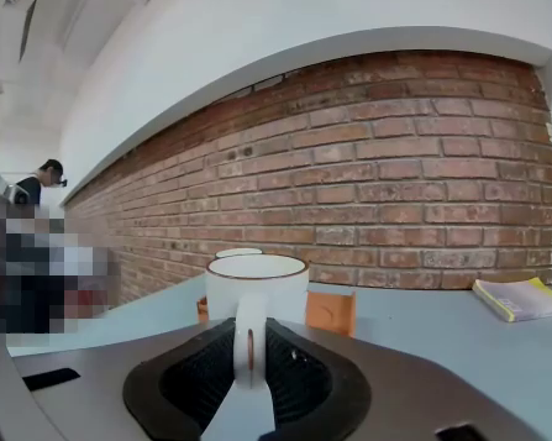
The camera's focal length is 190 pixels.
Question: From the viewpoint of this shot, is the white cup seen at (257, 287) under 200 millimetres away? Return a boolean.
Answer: True

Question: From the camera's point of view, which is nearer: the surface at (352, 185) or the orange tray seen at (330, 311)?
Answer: The orange tray seen at (330, 311)

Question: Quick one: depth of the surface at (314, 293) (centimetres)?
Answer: 32.4 centimetres

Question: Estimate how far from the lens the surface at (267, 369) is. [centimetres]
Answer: 8.9 centimetres

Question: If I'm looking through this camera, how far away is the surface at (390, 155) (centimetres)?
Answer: 45.9 centimetres

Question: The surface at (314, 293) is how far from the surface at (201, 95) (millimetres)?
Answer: 710 millimetres

